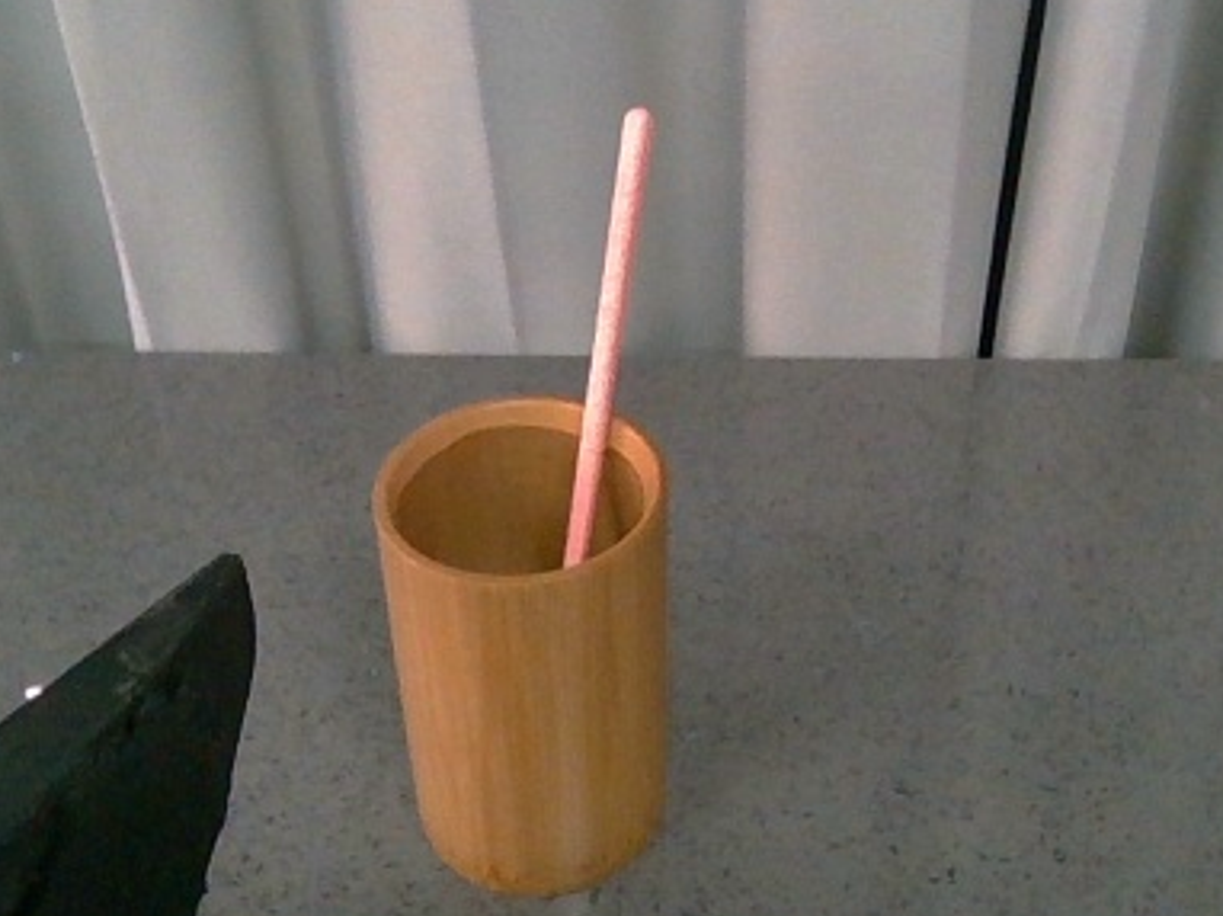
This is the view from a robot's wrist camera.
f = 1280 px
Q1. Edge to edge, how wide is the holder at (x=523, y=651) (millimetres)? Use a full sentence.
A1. The true width of the holder at (x=523, y=651) is 74 millimetres.

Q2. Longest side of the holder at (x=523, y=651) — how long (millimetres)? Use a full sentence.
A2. Physically, the holder at (x=523, y=651) is about 147 millimetres in length.

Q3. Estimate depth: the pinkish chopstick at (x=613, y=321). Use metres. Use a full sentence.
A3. The depth of the pinkish chopstick at (x=613, y=321) is 0.368 metres.

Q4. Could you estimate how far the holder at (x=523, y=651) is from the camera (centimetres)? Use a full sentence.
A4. Measured from the camera, the holder at (x=523, y=651) is 32.9 centimetres away.

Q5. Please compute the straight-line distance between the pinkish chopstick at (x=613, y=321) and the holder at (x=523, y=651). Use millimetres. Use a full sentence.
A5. The distance of the pinkish chopstick at (x=613, y=321) from the holder at (x=523, y=651) is about 96 millimetres.

